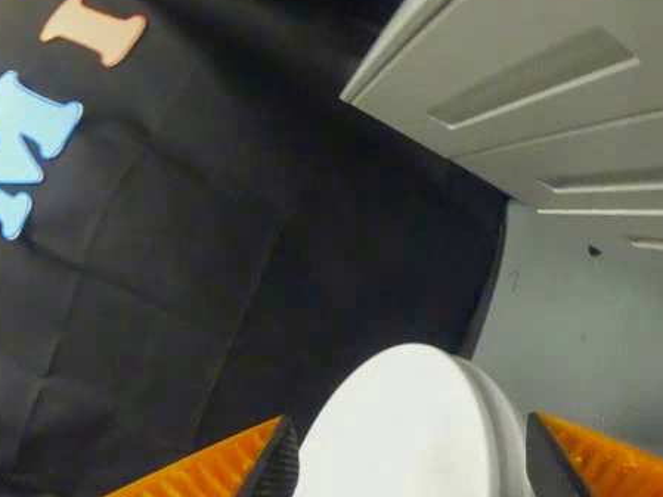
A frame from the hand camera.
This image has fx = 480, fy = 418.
> How far is pixel [300, 40] from me, looking through this camera, in centimeters?
107.1
> How far is the black cloth wall @ [166, 261] from me, looking through this camera, in centimeters?
101.0
> How far is pixel [417, 273] from me, looking through this camera, in centimeters?
116.6
> How far is pixel [62, 43] from me, looking through this camera, in centimeters?
99.1
> How far is pixel [570, 251] from me, looking through this camera, in centimeters?
95.0
> How far is pixel [368, 297] from me, looking through this camera, in centimeters?
111.6
> Guess how far pixel [220, 103] is from the lens. [centimeters]
107.1
